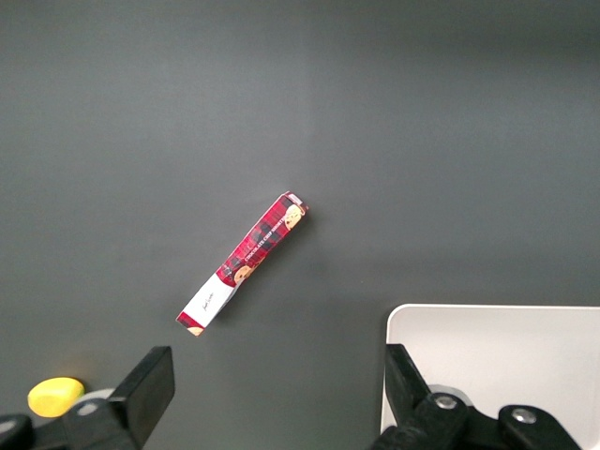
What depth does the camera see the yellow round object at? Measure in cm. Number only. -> 58.7
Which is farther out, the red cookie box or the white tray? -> white tray
